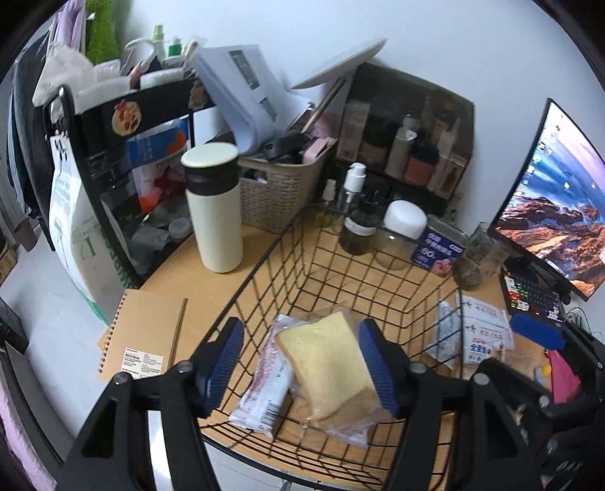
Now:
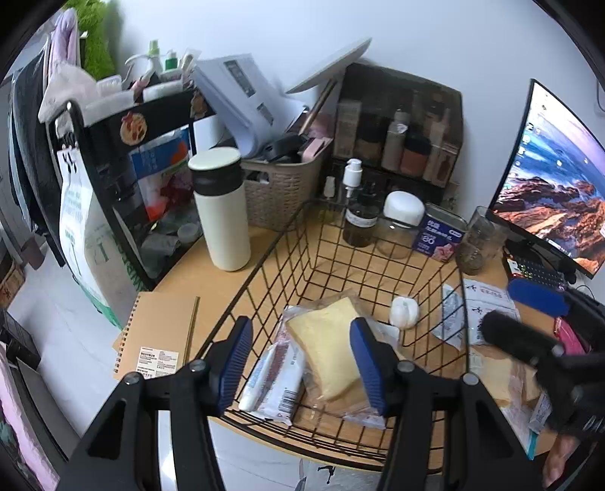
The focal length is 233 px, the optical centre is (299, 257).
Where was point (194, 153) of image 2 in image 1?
[192, 144]
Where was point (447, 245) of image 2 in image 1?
[446, 259]
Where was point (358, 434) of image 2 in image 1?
[343, 450]
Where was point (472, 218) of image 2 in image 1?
[474, 233]
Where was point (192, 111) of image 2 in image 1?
[191, 102]
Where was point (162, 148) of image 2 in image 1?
[159, 137]
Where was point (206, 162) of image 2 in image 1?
[201, 159]
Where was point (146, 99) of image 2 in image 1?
[143, 86]
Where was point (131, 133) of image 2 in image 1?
[124, 123]
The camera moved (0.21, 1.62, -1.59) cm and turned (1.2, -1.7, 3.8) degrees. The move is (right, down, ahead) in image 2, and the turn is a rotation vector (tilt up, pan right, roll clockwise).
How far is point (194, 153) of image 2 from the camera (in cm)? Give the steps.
Match in image 1: (192, 144)
Lens distortion: too large to triangulate
Depth ≈ 59.5 cm
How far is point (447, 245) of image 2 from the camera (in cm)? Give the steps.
Match in image 1: (446, 259)
Lens distortion: too large to triangulate
Depth ≈ 36.5 cm
